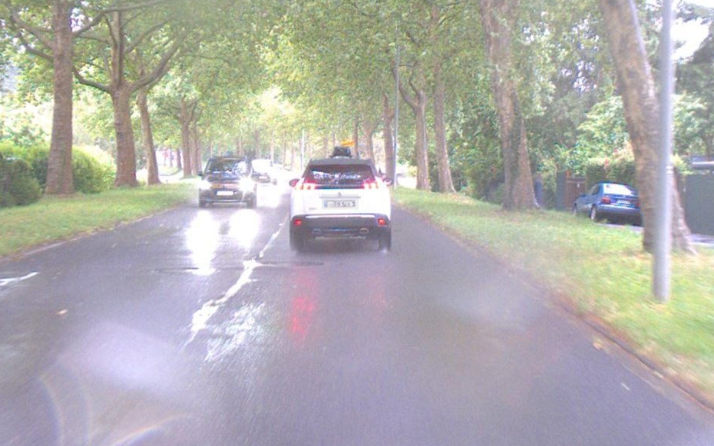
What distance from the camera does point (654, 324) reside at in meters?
10.6

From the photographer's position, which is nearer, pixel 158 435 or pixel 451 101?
pixel 158 435

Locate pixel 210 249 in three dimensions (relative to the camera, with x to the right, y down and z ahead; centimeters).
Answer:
(-255, 43, 2181)

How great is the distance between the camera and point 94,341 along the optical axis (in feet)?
34.9

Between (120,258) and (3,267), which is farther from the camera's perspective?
(120,258)

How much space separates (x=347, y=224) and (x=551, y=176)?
41301 millimetres

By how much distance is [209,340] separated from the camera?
10.7 metres

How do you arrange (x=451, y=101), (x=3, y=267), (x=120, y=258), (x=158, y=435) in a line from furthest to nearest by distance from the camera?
1. (x=451, y=101)
2. (x=120, y=258)
3. (x=3, y=267)
4. (x=158, y=435)

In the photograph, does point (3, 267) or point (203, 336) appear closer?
point (203, 336)

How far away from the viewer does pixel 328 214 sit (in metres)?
20.6

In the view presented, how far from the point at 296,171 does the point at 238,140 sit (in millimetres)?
1087

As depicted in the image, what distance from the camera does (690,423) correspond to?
7315 mm

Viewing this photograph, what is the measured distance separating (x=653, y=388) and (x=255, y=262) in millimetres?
12221

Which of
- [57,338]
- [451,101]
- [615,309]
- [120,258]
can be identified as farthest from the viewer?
[451,101]

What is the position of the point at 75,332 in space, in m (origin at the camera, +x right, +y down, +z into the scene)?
(-2.49, 0.92, 11.15)

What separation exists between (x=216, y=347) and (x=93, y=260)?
995 cm

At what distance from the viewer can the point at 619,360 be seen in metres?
9.65

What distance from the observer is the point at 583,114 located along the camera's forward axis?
205 ft

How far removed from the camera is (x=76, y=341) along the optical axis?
33.9ft

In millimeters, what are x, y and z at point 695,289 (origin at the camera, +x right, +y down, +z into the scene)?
(3714, 700, 13552)

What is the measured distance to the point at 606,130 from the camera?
2372 inches

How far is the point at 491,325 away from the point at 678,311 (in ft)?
5.72

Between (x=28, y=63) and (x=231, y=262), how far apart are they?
46.0 m
